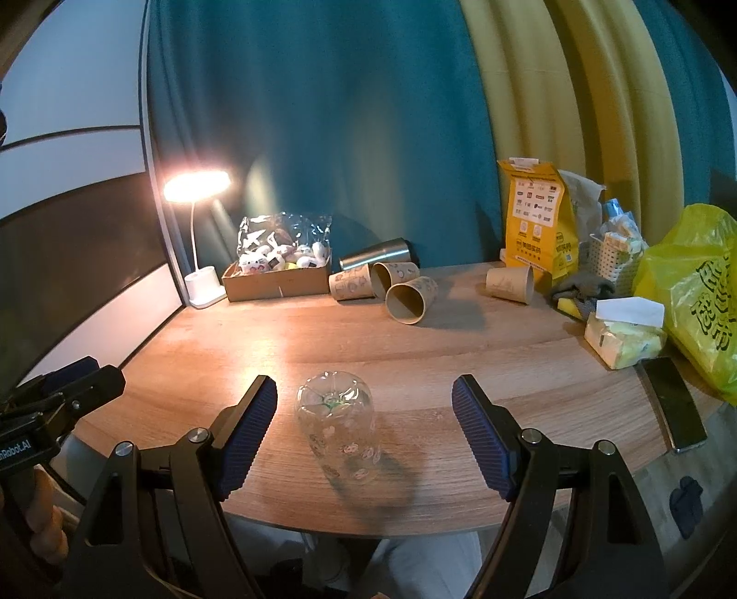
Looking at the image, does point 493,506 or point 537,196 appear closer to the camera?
point 493,506

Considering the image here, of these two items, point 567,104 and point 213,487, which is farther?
point 567,104

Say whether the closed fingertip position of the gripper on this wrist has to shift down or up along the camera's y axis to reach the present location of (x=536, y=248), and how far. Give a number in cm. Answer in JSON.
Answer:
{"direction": "up", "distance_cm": 14.1}

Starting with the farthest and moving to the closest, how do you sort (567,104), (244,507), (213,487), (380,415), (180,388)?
(567,104), (180,388), (380,415), (244,507), (213,487)

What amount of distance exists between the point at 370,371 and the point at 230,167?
23.06 inches

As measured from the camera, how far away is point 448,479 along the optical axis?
0.22m

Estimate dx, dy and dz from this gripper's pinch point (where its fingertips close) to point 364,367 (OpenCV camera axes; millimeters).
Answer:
(-2, 56, 269)

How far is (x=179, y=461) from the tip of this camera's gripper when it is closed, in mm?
90

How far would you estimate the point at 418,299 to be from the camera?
501 mm

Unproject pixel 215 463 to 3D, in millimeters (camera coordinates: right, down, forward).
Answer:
(-44, 48, 65)

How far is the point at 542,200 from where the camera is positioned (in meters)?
0.44

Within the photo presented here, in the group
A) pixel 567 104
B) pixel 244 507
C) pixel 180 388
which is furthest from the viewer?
pixel 567 104

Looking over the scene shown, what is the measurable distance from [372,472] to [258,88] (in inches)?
30.35

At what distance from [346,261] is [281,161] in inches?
11.59

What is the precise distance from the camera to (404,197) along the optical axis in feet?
2.11

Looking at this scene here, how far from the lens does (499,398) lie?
30.3 cm

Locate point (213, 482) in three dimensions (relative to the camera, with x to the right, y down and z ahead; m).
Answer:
(-0.043, 0.051, 0.061)

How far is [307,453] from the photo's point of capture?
0.27 m

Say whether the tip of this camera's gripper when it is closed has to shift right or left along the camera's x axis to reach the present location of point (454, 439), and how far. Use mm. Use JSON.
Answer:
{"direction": "right", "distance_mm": 94}

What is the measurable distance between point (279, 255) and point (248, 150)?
10.94 inches

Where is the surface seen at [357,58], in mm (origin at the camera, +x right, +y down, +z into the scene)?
(-19, -560, 475)

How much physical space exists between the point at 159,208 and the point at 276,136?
0.35 m

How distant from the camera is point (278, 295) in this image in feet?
2.10

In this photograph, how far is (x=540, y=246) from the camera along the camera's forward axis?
0.46 m

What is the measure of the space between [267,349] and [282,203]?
1.244 ft

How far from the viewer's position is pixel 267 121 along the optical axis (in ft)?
1.79

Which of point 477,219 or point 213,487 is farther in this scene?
point 477,219
